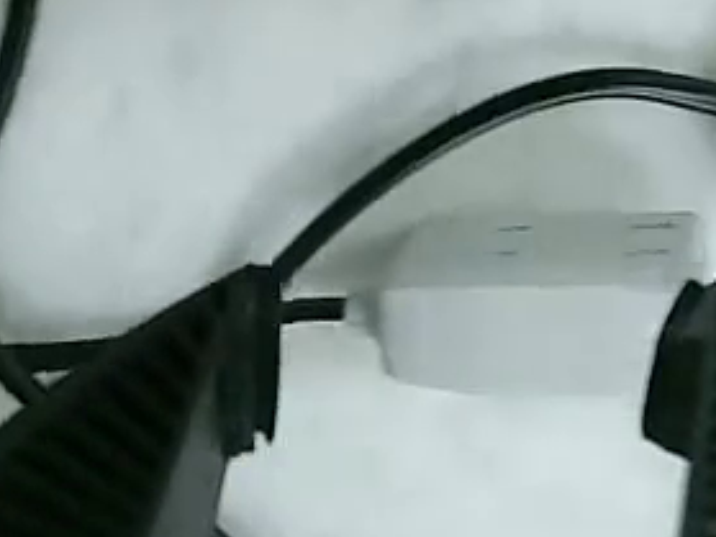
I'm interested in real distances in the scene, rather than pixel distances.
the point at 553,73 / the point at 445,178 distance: 25 mm
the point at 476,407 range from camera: 206 mm
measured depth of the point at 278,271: 194 mm
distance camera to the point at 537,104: 185 mm
